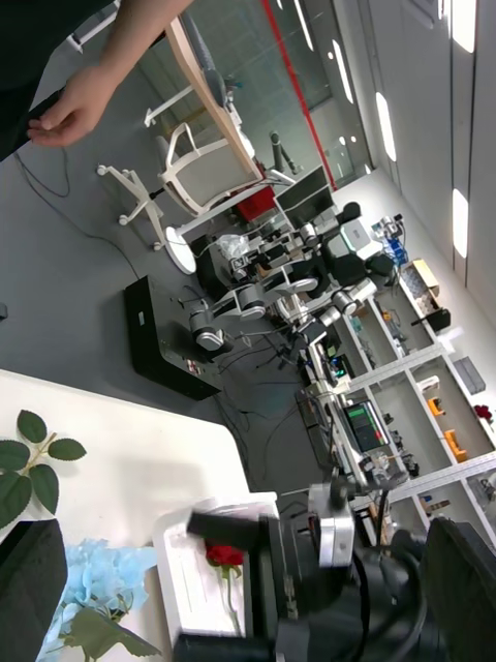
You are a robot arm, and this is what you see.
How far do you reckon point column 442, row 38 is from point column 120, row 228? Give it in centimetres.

Approximately 319 centimetres

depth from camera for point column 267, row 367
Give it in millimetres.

Approximately 4451 millimetres

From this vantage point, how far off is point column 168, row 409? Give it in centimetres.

Approximately 236 centimetres

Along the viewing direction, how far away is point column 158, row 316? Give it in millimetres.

Approximately 2330 millimetres

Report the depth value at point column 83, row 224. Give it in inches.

Approximately 95 inches

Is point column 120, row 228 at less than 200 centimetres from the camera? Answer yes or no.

No

